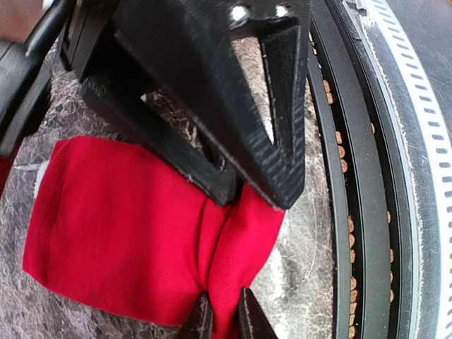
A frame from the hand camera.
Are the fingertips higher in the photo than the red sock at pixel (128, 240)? No.
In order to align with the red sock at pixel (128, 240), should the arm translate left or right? The answer is left.
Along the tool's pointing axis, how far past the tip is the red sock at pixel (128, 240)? Approx. 17 millimeters.
